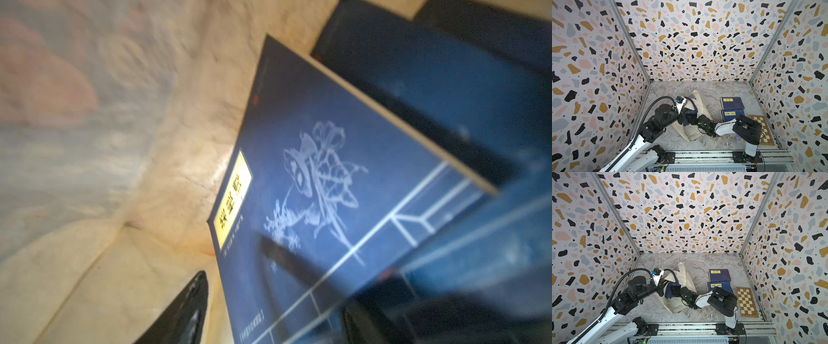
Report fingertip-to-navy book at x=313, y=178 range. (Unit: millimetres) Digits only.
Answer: 52
